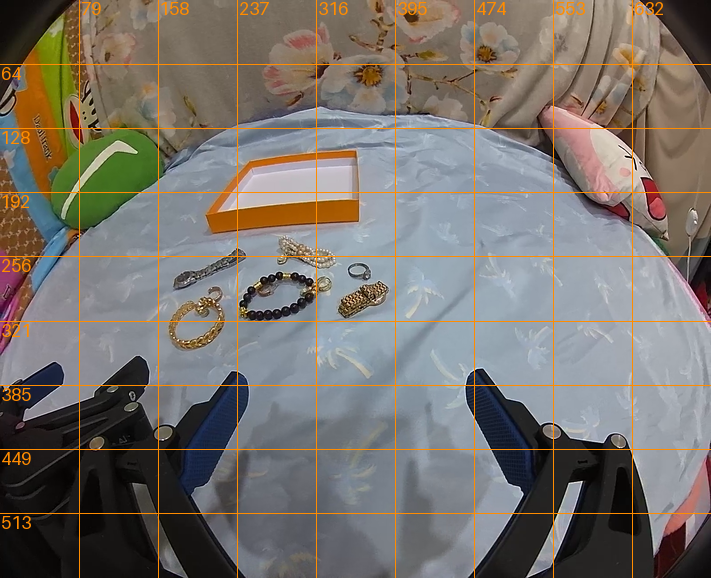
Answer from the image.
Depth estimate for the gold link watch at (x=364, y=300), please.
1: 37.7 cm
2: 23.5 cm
2
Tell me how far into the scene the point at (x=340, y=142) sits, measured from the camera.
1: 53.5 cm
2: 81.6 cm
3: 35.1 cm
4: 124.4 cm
1
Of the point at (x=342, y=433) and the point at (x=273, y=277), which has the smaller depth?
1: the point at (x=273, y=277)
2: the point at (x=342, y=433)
2
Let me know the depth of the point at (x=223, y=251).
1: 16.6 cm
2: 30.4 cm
2
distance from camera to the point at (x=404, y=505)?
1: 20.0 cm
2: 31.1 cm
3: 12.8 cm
3
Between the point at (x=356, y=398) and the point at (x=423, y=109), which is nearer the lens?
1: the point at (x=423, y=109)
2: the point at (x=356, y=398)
2
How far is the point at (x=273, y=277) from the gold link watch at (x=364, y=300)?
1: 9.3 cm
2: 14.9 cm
1
